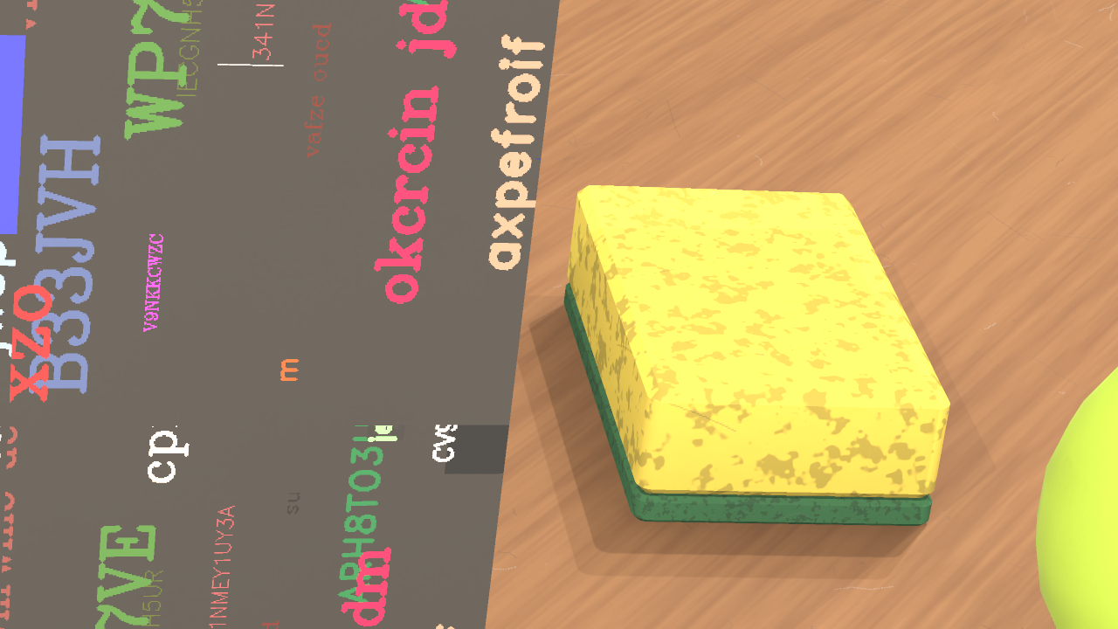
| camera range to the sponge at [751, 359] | 27.9 in |
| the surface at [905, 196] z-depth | 33.7 in |
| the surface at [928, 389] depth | 27.8 in |
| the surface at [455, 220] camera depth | 20.8 in |
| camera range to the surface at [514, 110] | 20.5 in |
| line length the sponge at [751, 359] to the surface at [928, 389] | 1.4 in |
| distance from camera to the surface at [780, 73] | 36.0 in |
